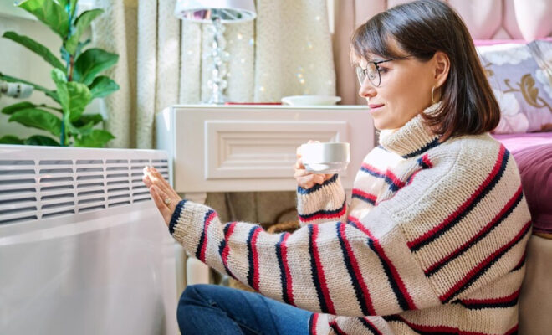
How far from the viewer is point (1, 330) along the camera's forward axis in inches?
22.0

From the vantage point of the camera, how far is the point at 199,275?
1457 mm

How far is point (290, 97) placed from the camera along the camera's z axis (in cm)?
158

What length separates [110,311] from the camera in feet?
2.61

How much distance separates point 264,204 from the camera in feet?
6.22

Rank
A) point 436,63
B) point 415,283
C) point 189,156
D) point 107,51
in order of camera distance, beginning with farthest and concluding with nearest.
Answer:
point 107,51
point 189,156
point 436,63
point 415,283

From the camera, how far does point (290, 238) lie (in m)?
0.68

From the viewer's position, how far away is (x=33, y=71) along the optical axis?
1.66 m

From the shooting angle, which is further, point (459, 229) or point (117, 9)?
point (117, 9)

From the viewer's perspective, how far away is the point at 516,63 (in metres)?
1.49

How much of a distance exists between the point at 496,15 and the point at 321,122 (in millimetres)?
803

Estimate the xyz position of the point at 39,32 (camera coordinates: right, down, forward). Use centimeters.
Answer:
(-75, -43, 168)

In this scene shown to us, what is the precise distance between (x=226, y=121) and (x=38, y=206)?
796mm

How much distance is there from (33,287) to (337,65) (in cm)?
145

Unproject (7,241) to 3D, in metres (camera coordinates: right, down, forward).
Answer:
(-0.29, 0.08, 0.57)

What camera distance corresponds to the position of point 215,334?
0.93 m

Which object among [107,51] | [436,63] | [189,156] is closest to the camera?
[436,63]

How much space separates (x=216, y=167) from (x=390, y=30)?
72cm

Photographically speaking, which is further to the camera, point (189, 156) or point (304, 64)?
point (304, 64)

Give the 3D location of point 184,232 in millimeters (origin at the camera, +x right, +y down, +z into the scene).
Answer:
(-122, 86, 703)

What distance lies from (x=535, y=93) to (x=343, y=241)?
104cm

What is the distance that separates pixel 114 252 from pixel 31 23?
3.78 feet
